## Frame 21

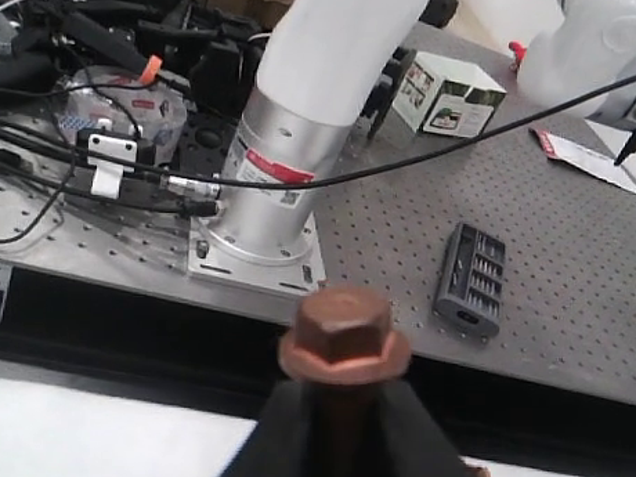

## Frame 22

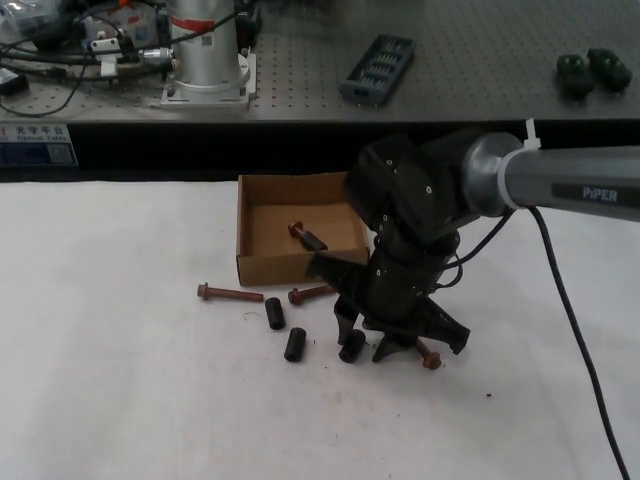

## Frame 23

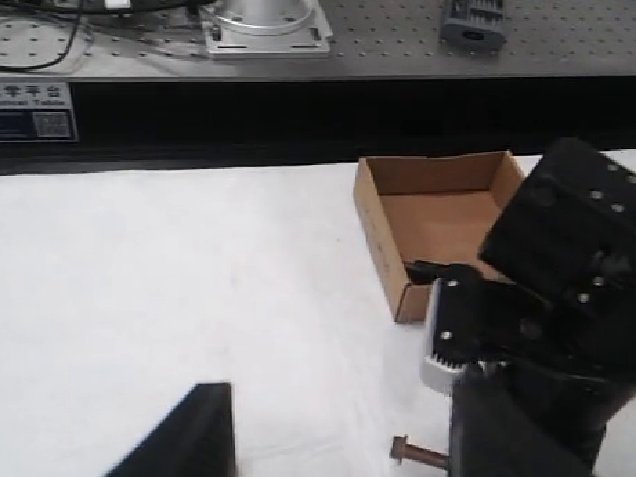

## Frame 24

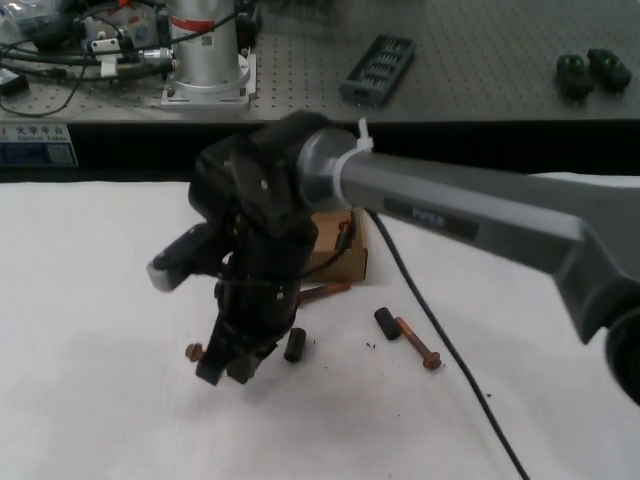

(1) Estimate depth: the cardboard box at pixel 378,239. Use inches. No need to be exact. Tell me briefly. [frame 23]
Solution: Somewhere near 23 in.
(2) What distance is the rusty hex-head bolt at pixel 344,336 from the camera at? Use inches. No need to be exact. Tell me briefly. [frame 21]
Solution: 4 in from the camera.
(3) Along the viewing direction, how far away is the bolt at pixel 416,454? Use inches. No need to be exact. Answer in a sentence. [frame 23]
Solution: The bolt at pixel 416,454 sits about 18 in away.
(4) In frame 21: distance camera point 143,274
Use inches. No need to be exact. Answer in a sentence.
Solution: It's about 23 in away.
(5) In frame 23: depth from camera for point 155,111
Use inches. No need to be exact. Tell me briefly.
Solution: Close to 27 in.
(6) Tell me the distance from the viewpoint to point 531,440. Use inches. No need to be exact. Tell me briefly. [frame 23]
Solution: About 4 in.
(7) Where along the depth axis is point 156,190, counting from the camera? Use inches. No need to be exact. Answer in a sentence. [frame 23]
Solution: Its depth is about 25 in.
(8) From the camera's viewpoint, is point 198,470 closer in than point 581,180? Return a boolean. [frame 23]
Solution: true
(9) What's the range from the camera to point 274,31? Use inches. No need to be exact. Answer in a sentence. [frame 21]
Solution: I'd say 22 in.
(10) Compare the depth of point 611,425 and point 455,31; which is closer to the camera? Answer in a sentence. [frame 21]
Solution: It looks like point 611,425 is nearer.
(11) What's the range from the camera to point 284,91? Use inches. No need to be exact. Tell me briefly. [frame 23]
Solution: About 27 in.
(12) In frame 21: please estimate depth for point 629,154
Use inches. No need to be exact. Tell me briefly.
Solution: Looks like 27 in.
